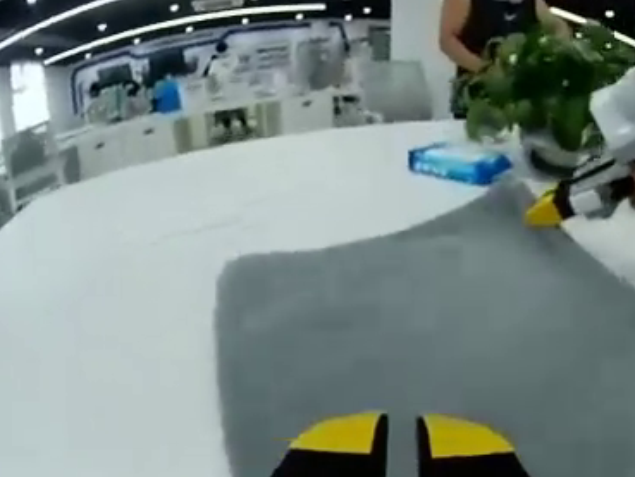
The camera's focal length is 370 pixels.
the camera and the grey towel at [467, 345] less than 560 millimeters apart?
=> yes
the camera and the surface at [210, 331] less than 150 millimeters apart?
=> no
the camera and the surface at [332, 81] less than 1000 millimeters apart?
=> no
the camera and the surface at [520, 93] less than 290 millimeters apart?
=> no
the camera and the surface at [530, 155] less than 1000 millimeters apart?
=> yes
